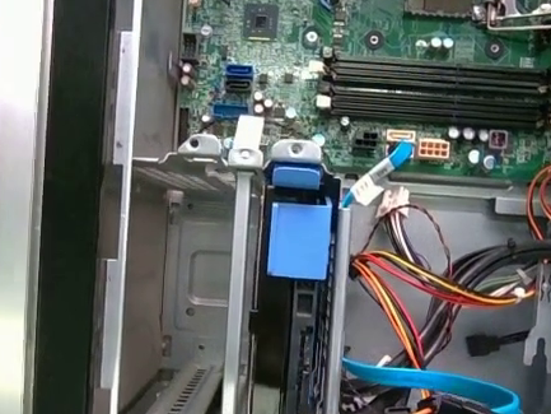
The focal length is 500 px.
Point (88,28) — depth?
Depth: 16.6 cm.
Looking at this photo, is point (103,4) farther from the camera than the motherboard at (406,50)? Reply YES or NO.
NO
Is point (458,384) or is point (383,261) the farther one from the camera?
Point (383,261) is further.
